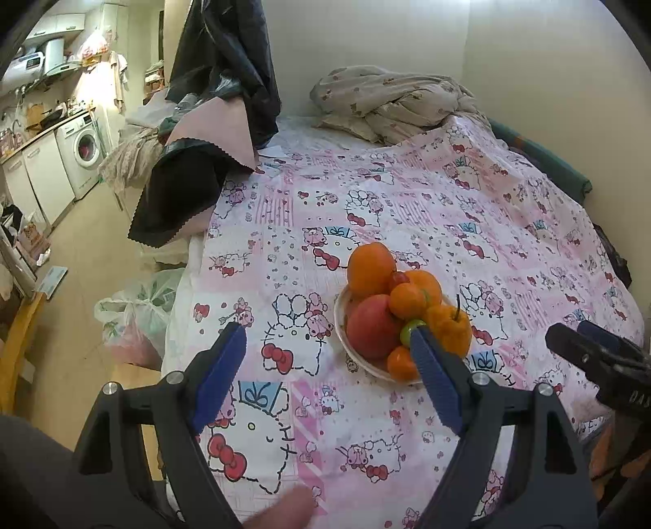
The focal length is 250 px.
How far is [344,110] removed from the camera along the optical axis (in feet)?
3.345

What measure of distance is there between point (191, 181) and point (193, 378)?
1.478 ft

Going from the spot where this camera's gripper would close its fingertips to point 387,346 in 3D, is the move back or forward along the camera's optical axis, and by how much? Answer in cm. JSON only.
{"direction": "forward", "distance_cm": 15.2}

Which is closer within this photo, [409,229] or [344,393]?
[344,393]

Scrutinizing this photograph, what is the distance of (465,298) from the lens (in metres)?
0.405

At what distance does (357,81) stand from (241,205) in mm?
914

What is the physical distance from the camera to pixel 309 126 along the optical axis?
1176 mm

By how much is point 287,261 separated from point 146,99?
0.933 metres

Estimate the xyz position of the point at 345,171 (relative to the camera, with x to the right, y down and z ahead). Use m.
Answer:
(0.057, -0.274, 0.733)

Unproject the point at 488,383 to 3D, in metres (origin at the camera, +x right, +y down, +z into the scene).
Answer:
(0.054, 0.041, 0.063)

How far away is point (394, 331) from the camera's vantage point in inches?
11.06

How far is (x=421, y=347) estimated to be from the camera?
0.095m

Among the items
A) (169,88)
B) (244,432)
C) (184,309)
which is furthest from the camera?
(169,88)

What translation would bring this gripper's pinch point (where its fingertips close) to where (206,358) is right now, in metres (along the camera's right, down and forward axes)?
(-0.046, 0.003, -0.048)

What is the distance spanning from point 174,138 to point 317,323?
402 mm

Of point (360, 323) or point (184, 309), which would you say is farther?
point (184, 309)

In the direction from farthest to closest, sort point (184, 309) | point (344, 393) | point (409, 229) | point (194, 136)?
point (409, 229)
point (194, 136)
point (184, 309)
point (344, 393)

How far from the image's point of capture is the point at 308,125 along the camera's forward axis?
3.942 feet

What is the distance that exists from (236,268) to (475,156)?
0.820 m

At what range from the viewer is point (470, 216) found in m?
0.596

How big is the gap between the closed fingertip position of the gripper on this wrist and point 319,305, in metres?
0.243

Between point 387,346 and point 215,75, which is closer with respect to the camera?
point 387,346

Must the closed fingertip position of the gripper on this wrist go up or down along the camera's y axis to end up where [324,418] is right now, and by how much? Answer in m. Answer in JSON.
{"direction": "down", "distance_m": 0.145}

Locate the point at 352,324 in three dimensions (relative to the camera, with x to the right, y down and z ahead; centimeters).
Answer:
(3.1, 8.0, 30.5)

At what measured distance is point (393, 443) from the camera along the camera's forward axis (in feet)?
0.734

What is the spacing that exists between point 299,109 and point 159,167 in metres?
1.323

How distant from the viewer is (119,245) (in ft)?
2.735
